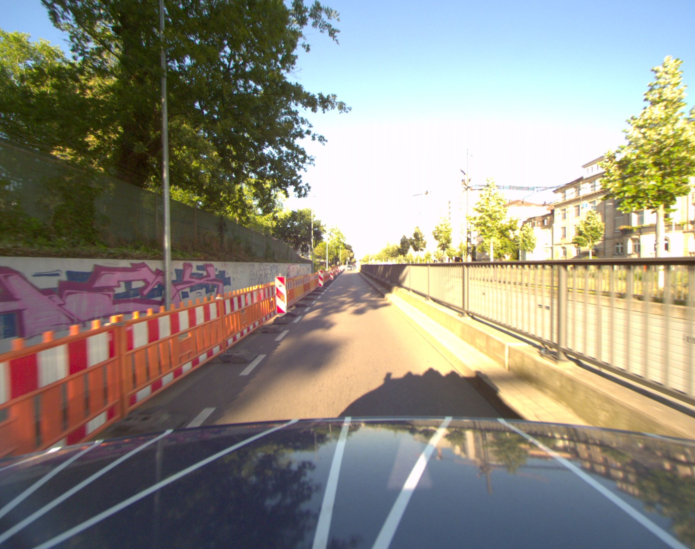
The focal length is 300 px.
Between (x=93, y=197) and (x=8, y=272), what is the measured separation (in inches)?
166

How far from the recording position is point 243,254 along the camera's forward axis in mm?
17944

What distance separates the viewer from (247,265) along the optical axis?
14.1m

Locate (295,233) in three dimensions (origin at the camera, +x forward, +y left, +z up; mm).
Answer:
(78455, 13750, 10881)

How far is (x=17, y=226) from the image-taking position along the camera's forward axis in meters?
5.82

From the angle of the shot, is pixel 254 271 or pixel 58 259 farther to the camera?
pixel 254 271

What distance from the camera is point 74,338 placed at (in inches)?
209

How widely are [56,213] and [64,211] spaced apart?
8.7 inches

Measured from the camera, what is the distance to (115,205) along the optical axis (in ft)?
27.3

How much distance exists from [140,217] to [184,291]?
2.92 metres

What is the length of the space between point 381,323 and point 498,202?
1390 centimetres

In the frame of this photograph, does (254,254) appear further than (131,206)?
Yes

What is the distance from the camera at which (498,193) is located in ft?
58.7

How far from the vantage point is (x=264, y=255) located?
2239 cm

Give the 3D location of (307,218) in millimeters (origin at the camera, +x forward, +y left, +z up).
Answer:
(71203, 9667, 13409)

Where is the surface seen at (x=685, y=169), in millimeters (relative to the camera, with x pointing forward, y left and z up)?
(7488, -8601, 2673)

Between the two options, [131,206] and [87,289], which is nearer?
[87,289]

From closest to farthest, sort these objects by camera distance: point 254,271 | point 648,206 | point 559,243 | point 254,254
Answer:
point 648,206 → point 254,271 → point 254,254 → point 559,243

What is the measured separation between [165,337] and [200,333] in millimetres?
757

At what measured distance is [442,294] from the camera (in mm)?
6588

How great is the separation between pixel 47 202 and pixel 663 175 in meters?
15.4

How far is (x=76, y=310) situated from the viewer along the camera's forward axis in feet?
17.5

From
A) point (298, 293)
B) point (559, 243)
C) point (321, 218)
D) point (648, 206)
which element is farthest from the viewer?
point (321, 218)
